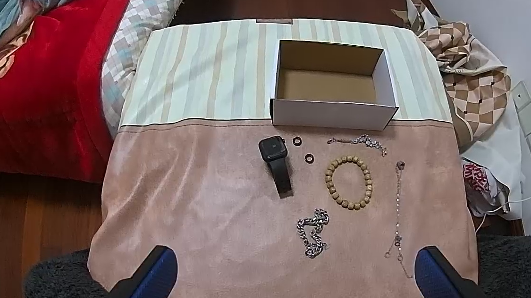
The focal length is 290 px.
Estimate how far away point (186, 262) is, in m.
0.350
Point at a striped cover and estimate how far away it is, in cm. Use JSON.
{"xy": [209, 71], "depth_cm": 47.2}
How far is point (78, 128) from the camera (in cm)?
46.1
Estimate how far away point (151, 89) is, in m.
0.451
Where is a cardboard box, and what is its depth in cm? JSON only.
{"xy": [327, 84], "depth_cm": 47.4}
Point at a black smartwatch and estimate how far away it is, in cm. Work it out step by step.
Pixel: (274, 150)
Edge pixels: (269, 137), (287, 192)
Span in pixels = sqrt((287 - 269)**2 + (192 - 137)**2) = 58 px
Physical span ~ 7.7 cm
Depth = focal length * physical span / span in pixels = 290 * 7.7 / 58 = 38.5 cm
